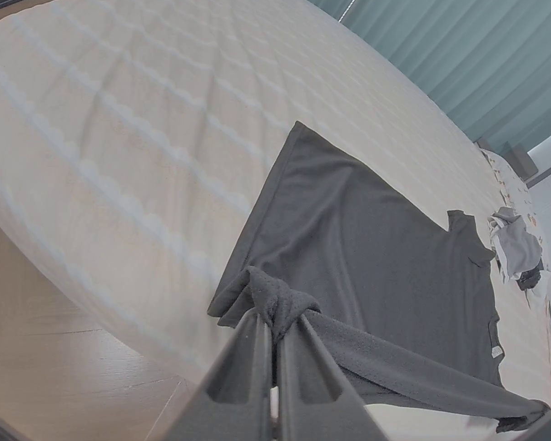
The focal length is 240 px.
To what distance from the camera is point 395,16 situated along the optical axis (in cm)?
103.0

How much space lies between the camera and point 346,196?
1.035ft

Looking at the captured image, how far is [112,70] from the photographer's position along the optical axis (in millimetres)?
224

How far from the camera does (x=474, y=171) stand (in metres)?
0.821

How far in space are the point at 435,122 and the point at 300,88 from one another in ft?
2.587

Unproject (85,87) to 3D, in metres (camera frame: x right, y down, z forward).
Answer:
(-0.222, -0.147, 0.198)

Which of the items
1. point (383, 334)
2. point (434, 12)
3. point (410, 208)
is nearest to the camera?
point (383, 334)

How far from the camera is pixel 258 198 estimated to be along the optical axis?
25.6cm

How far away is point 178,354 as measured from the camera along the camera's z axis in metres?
0.179

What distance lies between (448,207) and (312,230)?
441 millimetres

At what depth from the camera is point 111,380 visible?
41.3 cm

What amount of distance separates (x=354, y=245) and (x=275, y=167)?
0.138m

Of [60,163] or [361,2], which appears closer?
[60,163]

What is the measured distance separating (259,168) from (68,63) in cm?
28.8

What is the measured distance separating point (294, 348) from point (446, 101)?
75.21 inches

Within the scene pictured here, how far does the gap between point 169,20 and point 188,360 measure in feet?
1.719

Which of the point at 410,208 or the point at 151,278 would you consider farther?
the point at 410,208

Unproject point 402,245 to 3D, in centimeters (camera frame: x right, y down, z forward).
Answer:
(19.3, 4.1, 33.6)

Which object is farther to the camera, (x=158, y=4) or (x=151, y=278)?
(x=158, y=4)

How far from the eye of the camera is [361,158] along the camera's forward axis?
38.9 cm

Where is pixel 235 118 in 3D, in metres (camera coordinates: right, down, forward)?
(-0.053, -0.134, 0.291)

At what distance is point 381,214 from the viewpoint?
0.338 m

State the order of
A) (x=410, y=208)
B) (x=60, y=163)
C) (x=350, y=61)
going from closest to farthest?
(x=60, y=163) < (x=410, y=208) < (x=350, y=61)
